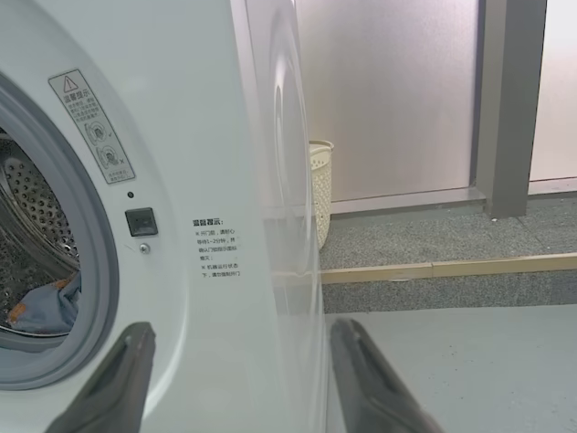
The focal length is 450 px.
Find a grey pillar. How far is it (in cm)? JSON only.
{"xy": [506, 79], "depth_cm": 98.1}
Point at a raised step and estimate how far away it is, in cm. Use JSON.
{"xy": [574, 286], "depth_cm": 92.0}
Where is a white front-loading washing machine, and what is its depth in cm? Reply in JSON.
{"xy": [217, 108], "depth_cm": 28.3}
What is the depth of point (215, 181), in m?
0.305
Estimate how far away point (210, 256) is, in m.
0.331
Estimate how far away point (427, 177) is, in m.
1.224
